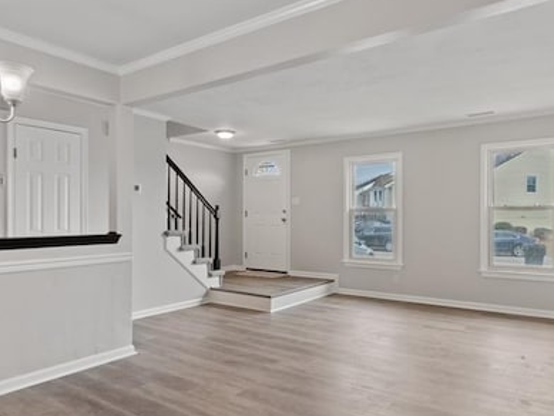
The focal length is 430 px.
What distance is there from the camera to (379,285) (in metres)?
6.63

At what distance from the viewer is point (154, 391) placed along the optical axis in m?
3.13

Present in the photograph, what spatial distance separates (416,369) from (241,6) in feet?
10.1

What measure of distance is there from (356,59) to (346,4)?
1048 millimetres

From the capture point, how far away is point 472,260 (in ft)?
19.0

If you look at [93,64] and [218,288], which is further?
[218,288]

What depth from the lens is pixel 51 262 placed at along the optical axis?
348cm

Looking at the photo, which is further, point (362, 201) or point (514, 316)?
point (362, 201)

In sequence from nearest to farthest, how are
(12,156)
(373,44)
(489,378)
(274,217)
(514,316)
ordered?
(373,44), (489,378), (12,156), (514,316), (274,217)

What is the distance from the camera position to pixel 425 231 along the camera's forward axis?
6.22m

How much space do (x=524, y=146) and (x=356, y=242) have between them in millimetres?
2803

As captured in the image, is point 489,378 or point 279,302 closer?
point 489,378

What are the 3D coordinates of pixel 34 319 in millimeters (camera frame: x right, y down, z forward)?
(-1890, 880, 3379)

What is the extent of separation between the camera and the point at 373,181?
268 inches

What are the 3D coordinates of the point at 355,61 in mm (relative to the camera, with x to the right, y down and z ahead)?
(671, -1234, 3645)

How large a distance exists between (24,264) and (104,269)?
669mm

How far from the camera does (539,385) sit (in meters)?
3.10

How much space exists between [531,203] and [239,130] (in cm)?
416

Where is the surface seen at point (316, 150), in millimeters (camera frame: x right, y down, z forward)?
(704, -991, 7412)

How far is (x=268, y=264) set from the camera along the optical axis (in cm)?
805

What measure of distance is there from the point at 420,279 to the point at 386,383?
330cm

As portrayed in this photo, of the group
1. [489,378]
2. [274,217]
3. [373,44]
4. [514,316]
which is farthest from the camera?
[274,217]

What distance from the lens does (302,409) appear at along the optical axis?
109 inches
